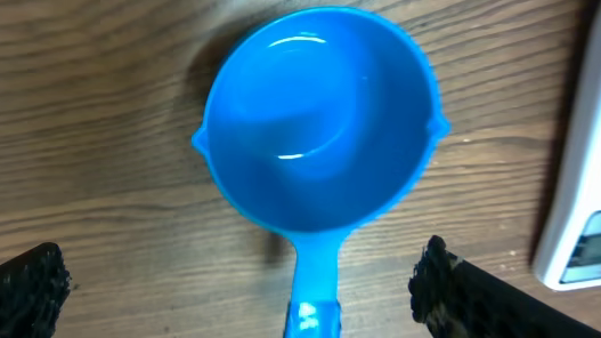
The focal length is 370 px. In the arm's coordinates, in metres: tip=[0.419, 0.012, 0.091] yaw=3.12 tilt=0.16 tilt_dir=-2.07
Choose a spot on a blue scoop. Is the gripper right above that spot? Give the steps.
Blue scoop: at (323, 128)
Spot straight below the gripper: (235, 174)
Offset right in the picture ≈ 0.045 m
Offset up in the picture ≈ 0.008 m
Picture right, in the arm's axes = (cos(yaw), sin(yaw)) = (cos(3.12), sin(3.12)) = (-1.000, 0.022)
Picture up, in the arm's axes = (-sin(yaw), cos(yaw)) = (-0.022, -1.000)
Move = offset right × picture right + offset up × picture up = 0.045 × (-1.000, 0.022) + 0.008 × (-0.022, -1.000) = (-0.045, -0.007) m
Goal = tip + move = (0.419, 0.012) + (-0.045, -0.007) = (0.374, 0.005) m
Distance to move = √((-0.045)² + (-0.007)²) = 0.046 m
Lined up (within 0.02 m)? 0.046 ≥ 0.02, so no
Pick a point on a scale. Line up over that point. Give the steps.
Scale: at (571, 265)
Spot straight below the gripper: (235, 174)
Offset right in the picture ≈ 0.192 m
Offset up in the picture ≈ -0.072 m
Picture right, in the arm's axes = (cos(yaw), sin(yaw)) = (cos(3.12), sin(3.12)) = (-1.000, 0.022)
Picture up, in the arm's axes = (-sin(yaw), cos(yaw)) = (-0.022, -1.000)
Move = offset right × picture right + offset up × picture up = 0.192 × (-1.000, 0.022) + (-0.072) × (-0.022, -1.000) = (-0.190, 0.076) m
Goal = tip + move = (0.419, 0.012) + (-0.190, 0.076) = (0.229, 0.088) m
Distance to move = √((-0.190)² + 0.076²) = 0.205 m
Already lined up (within 0.02 m)? 0.205 ≥ 0.02, so no
